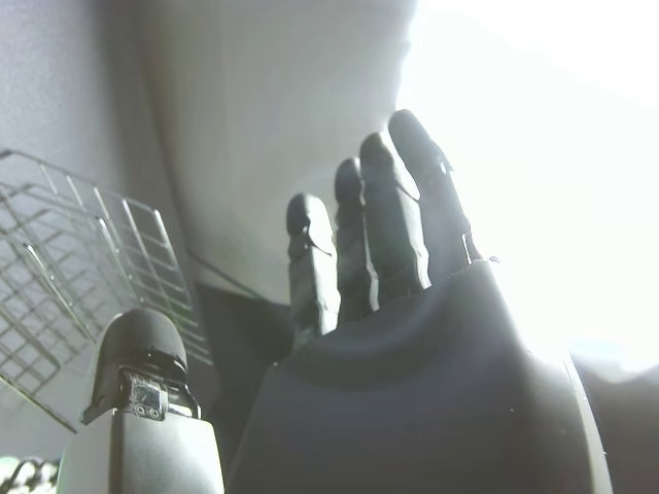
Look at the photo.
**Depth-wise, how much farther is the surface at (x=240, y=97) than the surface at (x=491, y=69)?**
47 mm

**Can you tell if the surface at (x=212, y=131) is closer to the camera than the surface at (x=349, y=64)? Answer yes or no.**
no

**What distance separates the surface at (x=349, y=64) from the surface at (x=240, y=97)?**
119 mm

